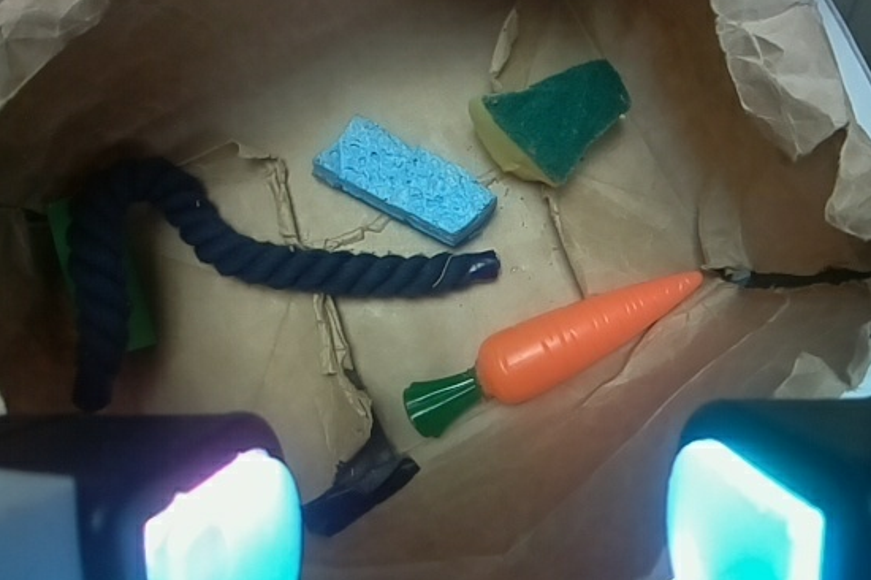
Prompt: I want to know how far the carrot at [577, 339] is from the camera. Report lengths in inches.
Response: It's 8.0 in away.

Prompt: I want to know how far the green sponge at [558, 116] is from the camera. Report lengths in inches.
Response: It's 7.6 in away.

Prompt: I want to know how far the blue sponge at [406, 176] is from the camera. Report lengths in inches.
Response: It's 8.1 in away.

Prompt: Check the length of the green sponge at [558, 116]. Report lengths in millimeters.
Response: Maybe 58 mm.

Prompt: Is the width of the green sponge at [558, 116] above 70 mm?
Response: No

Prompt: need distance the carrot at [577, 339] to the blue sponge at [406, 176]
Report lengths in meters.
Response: Approximately 0.093 m.

